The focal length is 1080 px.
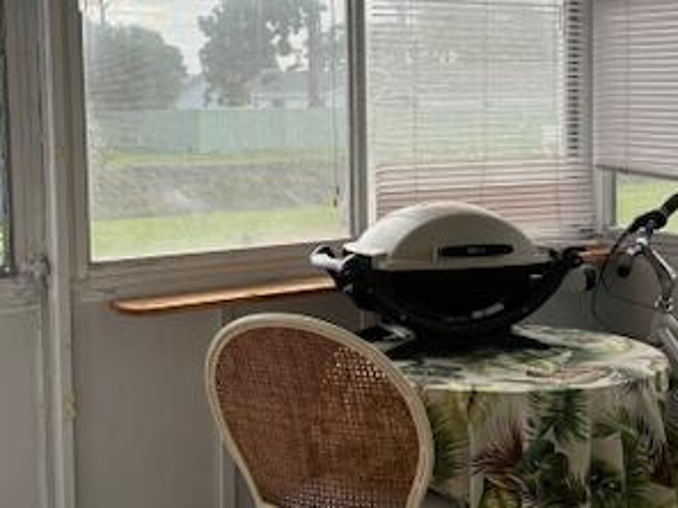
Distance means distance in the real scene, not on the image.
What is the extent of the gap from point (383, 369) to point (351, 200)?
119cm

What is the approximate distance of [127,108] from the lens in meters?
2.83

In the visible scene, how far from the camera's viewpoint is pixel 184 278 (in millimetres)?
2969

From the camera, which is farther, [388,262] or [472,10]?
[472,10]

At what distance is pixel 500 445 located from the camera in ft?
7.52

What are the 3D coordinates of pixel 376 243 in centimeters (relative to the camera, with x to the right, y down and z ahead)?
(9, -3, 259)

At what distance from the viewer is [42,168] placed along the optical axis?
8.89ft

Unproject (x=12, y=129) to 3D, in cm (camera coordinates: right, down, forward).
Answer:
(-81, -31, 266)

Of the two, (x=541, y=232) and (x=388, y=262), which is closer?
(x=388, y=262)

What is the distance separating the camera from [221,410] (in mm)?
2371

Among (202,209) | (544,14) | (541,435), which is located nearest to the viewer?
(541,435)

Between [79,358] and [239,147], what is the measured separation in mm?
720

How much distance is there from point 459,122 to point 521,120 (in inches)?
10.1

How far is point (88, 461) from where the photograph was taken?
2857 millimetres

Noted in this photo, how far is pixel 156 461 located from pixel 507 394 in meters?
1.11

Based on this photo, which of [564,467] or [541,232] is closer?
[564,467]

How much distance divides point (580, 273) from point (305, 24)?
1.27 meters

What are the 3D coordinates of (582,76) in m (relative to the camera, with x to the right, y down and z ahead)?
(0.82, -0.60, 3.65)

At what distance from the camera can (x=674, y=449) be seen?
2449mm

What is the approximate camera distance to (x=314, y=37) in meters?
3.12

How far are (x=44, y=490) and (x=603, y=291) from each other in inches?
74.5

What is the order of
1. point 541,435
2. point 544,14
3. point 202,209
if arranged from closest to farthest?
point 541,435 < point 202,209 < point 544,14

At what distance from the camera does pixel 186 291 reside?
2.97 m
